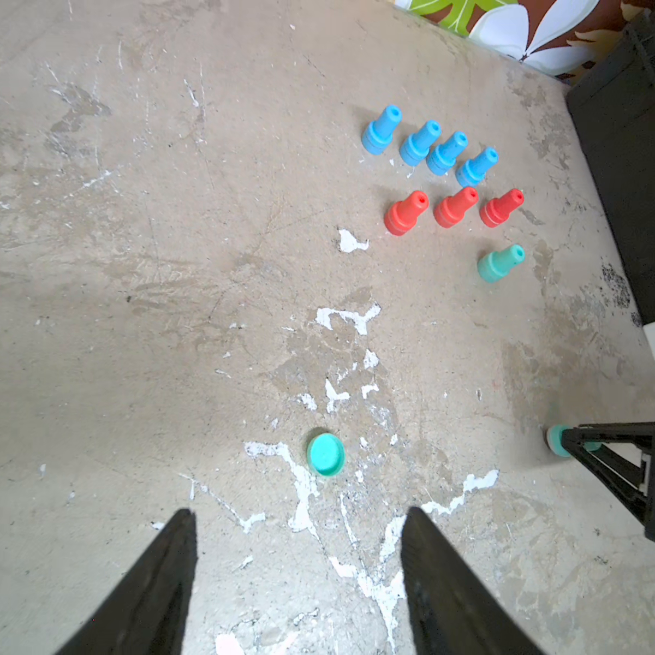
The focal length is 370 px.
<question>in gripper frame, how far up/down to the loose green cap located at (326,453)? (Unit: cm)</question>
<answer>Down by 10.2cm</answer>
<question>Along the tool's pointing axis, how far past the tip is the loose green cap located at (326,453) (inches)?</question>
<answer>4.9in</answer>
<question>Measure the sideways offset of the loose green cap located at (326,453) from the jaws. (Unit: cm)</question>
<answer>Right by 1.6cm</answer>
